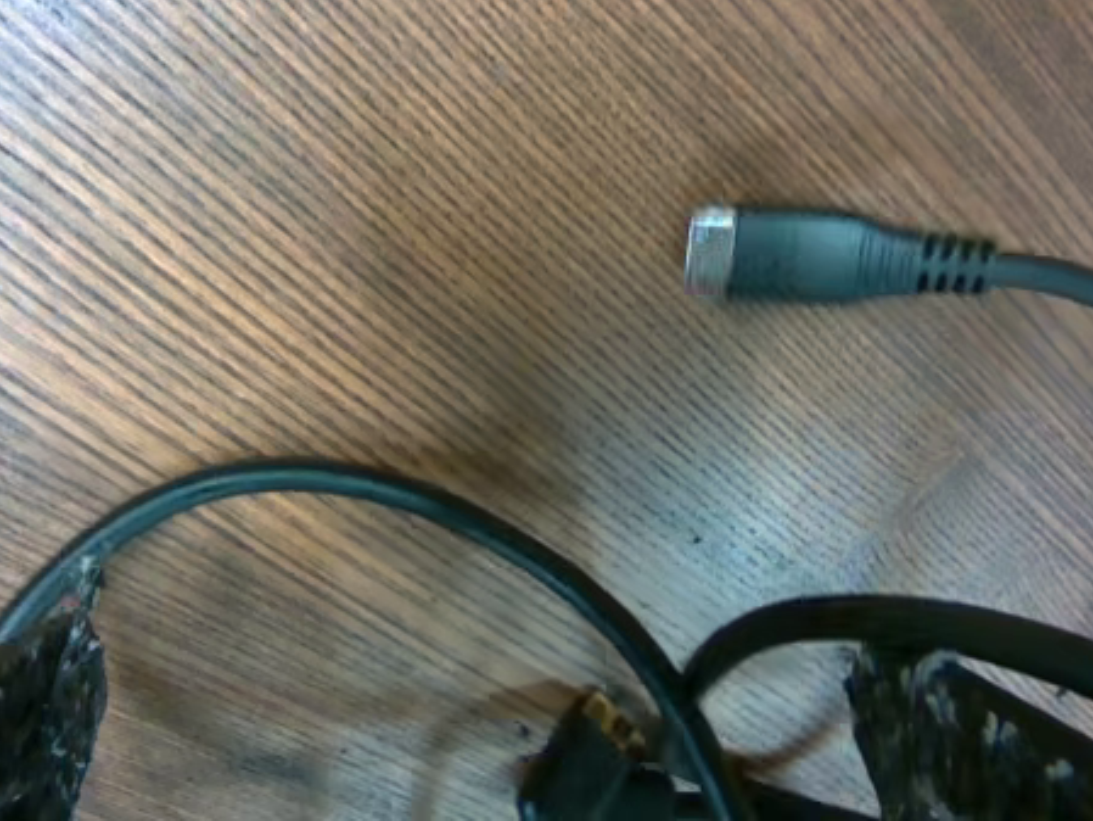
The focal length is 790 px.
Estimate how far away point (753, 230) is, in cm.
13.1
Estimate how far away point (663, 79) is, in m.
0.122
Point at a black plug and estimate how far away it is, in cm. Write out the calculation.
Position in the image: (768, 252)
Endpoints: (839, 300), (842, 215)
Apparent size = sqrt((842 - 839)^2 + (300 - 215)^2) = 85 px
True size: about 1.5 cm
Depth = focal length * true size / apparent size = 790 * 1.5 / 85 = 13.9 cm
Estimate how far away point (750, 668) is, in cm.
16.6
